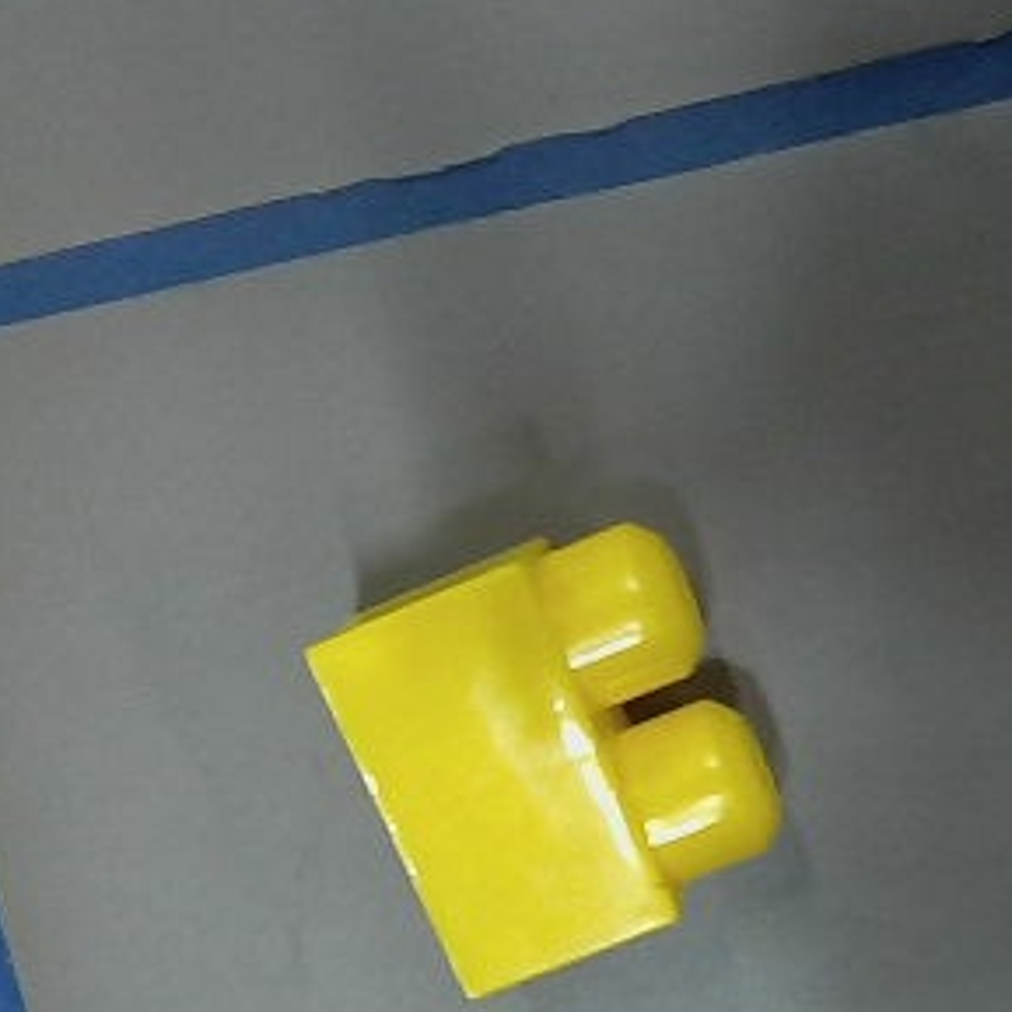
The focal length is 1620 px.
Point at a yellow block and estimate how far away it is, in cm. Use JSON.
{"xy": [551, 821], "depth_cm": 25.1}
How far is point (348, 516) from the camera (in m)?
0.275
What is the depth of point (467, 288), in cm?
26.6
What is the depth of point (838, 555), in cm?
27.0
